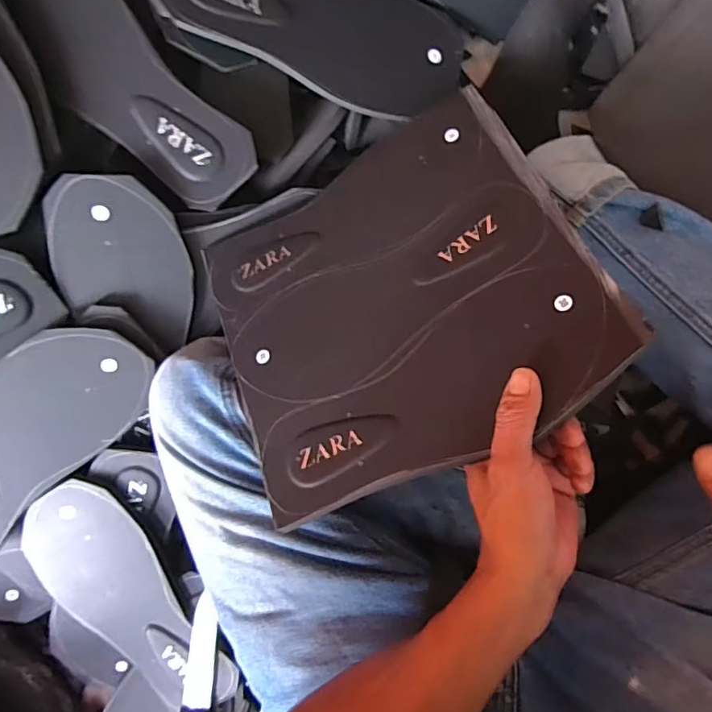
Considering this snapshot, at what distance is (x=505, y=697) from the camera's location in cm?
34.1

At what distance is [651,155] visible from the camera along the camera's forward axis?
0.434 metres

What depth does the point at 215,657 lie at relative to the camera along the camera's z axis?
0.503 meters

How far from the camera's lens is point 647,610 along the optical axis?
0.346 metres

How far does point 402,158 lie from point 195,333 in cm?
23.5

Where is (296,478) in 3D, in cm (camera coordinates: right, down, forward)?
(-3.6, 8.1, 35.1)

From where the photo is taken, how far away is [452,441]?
12.29 inches

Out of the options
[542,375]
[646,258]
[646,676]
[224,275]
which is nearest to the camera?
[542,375]

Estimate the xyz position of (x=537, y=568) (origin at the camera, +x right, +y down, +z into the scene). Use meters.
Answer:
(0.100, 0.115, 0.269)

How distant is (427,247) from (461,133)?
0.330 feet

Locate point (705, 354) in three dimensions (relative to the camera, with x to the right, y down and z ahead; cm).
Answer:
(26.3, -0.1, 35.4)

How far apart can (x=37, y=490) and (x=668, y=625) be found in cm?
51.1

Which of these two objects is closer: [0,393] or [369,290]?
[369,290]

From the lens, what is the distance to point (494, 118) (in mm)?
380

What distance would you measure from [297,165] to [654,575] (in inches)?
17.68

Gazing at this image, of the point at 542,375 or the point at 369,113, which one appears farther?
the point at 369,113

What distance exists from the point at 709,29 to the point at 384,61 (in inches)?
11.23

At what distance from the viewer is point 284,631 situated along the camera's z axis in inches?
15.65

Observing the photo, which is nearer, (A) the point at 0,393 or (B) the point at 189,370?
(B) the point at 189,370

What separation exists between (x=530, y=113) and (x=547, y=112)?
15 millimetres

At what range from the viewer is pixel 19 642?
0.551m

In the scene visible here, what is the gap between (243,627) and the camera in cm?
40.8

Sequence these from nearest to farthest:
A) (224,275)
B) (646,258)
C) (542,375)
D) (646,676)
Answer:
(542,375) < (646,676) < (646,258) < (224,275)
